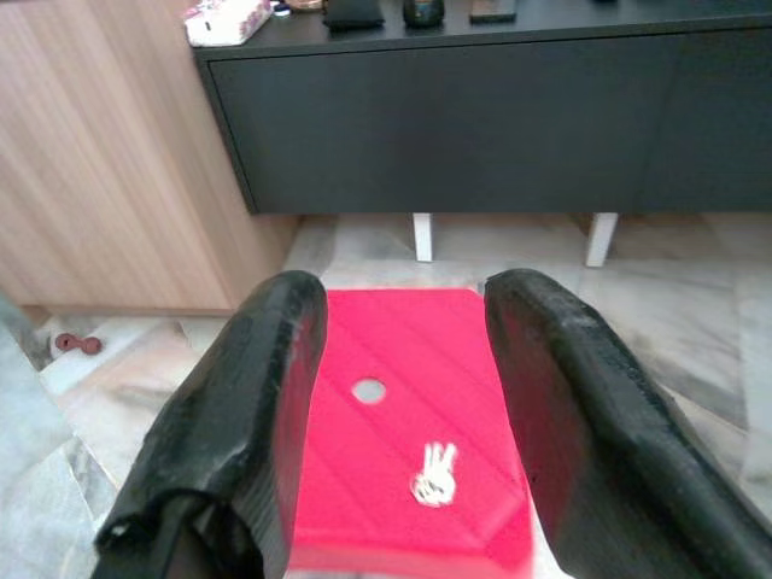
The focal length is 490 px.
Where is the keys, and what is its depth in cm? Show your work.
Position in the image: (434, 474)
Edge pixels: (433, 507), (435, 442)
Apparent span = √((435 − 433)² + (507 − 442)²) = 65 px
True span ≈ 5.0 cm
Distance from the camera = focal length × true span ÷ apparent span = 490 × 5.0 ÷ 65 = 37.7 cm
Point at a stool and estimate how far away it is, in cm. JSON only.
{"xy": [387, 332], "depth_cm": 48.9}
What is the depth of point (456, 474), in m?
0.373
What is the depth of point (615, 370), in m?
0.061
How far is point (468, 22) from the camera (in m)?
0.814
